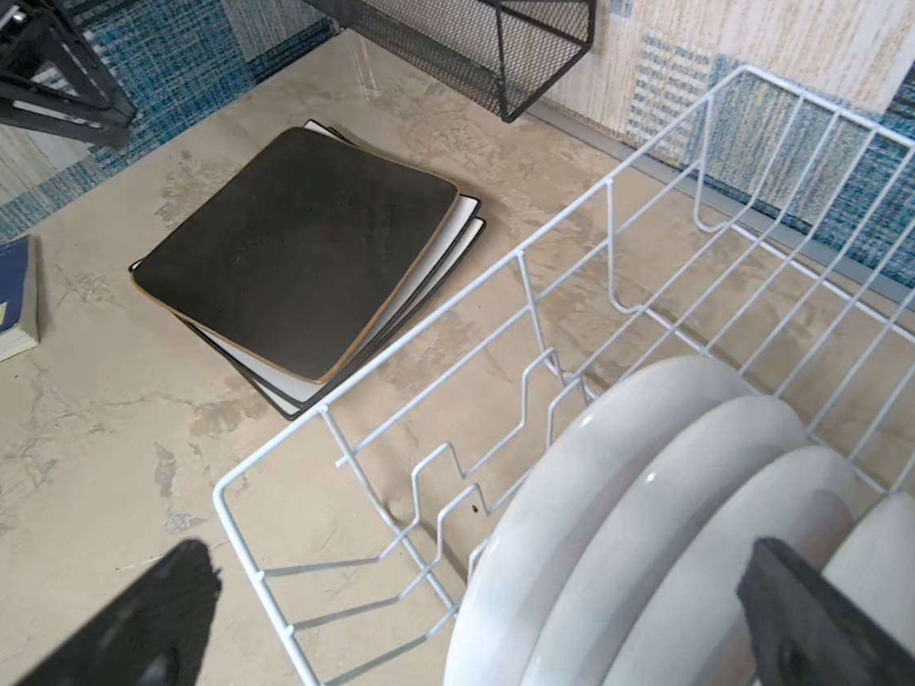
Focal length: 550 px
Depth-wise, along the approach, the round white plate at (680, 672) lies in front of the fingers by 3.0 centimetres.
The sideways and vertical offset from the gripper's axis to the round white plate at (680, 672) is 6.0 centimetres right and 8.3 centimetres down.
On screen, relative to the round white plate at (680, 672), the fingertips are higher.
